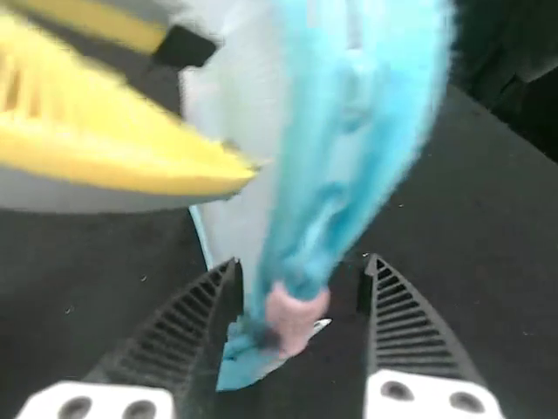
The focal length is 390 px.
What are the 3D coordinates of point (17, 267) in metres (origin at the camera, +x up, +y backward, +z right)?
(-0.035, -0.222, -0.143)

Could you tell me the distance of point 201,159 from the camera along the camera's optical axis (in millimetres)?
85

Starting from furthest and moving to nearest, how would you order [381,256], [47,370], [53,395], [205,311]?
[381,256] > [47,370] > [205,311] > [53,395]

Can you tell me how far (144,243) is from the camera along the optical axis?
24.7 centimetres

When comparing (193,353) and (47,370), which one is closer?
(193,353)

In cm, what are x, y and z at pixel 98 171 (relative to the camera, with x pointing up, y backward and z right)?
(0.5, -6.6, -2.9)

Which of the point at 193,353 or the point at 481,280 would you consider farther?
the point at 481,280

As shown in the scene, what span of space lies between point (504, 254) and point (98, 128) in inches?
13.04

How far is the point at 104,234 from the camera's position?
24.4 cm

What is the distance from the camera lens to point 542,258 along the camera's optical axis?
1.062 feet

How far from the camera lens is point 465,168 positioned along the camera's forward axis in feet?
1.18

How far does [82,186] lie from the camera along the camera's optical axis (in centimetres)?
6.7

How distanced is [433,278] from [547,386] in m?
0.10

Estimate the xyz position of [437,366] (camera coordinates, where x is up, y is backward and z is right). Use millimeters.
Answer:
(-34, -84, 35)

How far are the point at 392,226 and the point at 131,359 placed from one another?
0.819 feet

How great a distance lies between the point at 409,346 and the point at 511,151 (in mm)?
372

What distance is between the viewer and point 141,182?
7.2 centimetres

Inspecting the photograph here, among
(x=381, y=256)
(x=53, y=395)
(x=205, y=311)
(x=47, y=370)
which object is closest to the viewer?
(x=53, y=395)

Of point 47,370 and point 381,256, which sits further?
point 381,256

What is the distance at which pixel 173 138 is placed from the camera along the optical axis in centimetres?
8.1

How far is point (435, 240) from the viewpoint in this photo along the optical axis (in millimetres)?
307

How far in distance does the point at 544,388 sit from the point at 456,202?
5.73 inches
